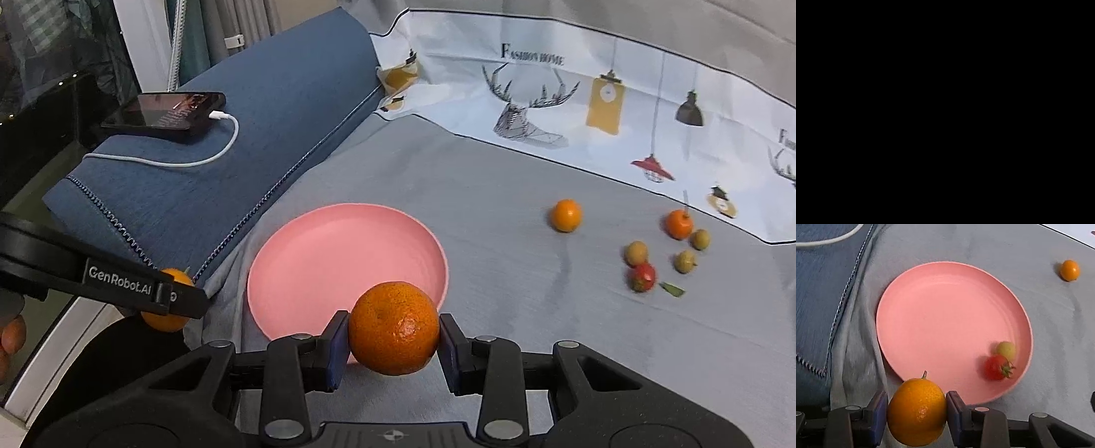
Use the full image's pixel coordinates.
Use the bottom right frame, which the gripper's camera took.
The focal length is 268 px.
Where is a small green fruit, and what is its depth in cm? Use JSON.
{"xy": [1006, 348], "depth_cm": 31.9}
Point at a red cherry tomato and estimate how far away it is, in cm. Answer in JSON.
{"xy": [997, 366], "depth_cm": 30.8}
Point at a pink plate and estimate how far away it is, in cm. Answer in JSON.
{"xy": [943, 315], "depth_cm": 34.8}
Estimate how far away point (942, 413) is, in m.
0.134
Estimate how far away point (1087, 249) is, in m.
0.485
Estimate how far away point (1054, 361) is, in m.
0.348
